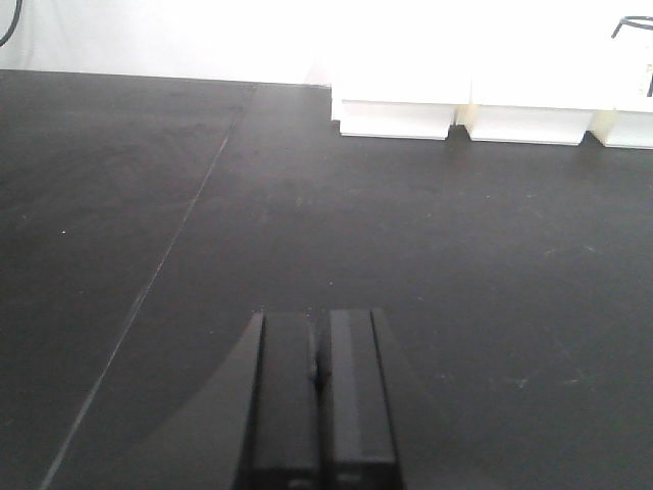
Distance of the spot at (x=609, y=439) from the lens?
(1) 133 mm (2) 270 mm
2
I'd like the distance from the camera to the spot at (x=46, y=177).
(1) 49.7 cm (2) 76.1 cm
1
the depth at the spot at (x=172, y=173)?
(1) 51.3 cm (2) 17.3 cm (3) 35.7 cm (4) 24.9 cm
1
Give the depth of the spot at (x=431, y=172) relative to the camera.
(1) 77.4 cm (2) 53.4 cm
2
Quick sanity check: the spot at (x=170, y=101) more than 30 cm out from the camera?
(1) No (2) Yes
2
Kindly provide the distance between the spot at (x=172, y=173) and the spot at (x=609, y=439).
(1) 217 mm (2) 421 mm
2
